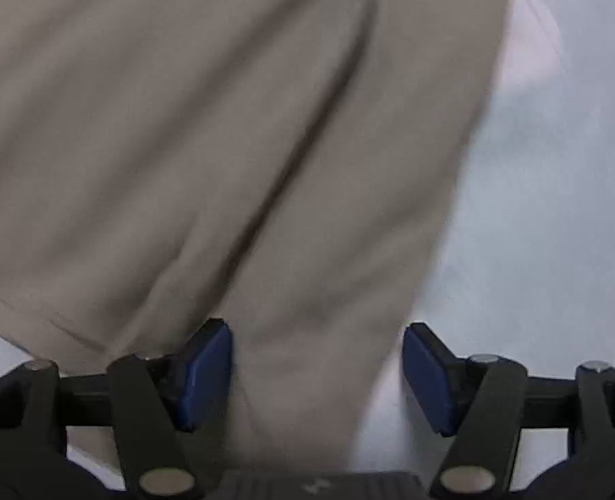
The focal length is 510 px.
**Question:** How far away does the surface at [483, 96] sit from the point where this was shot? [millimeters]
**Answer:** 195

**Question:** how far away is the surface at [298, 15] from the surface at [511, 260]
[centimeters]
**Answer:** 12.9

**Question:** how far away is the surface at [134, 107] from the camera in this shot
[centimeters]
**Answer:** 17.4

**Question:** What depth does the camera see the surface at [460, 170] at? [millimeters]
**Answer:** 193

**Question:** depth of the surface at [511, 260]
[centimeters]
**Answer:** 19.0

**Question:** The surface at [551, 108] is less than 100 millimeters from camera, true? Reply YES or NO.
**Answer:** NO.

